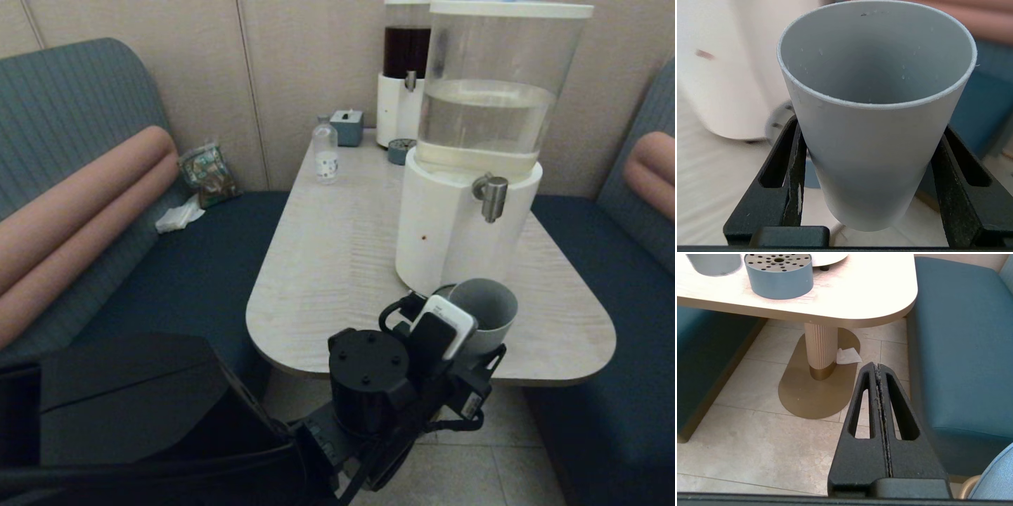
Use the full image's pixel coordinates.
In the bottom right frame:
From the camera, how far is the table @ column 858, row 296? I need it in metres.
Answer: ~0.43 metres
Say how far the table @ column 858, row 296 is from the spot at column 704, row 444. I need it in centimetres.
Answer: ~96 centimetres
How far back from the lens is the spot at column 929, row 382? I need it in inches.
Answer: ~28 inches
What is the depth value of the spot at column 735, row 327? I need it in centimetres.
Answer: ~116 centimetres
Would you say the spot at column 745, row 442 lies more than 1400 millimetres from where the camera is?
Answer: No
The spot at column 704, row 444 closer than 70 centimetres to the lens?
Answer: No
